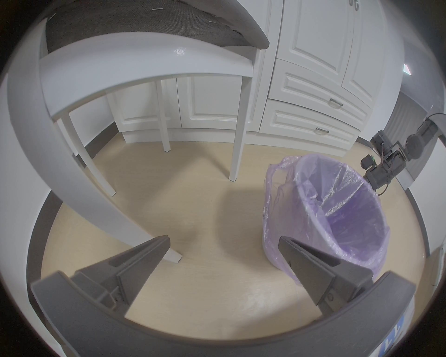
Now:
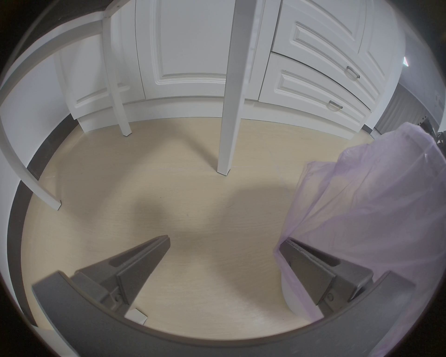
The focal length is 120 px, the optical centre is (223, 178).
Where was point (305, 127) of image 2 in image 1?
[297, 149]
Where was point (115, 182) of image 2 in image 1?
[165, 181]
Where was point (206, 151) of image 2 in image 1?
[222, 167]
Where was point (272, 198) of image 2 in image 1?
[260, 196]
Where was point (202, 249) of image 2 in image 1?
[219, 217]
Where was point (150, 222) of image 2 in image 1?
[190, 202]
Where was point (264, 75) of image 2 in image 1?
[262, 114]
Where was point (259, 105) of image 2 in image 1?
[260, 135]
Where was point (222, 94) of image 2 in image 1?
[234, 128]
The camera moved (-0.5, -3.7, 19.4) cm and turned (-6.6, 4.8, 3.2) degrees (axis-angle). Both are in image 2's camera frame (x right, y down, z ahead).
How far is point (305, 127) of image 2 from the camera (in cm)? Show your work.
In image 1: (297, 149)
Lens distortion: too large to triangulate
Depth ≈ 50.1 cm
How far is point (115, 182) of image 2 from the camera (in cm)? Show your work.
In image 1: (165, 181)
Lens distortion: too large to triangulate
Depth ≈ 23.0 cm
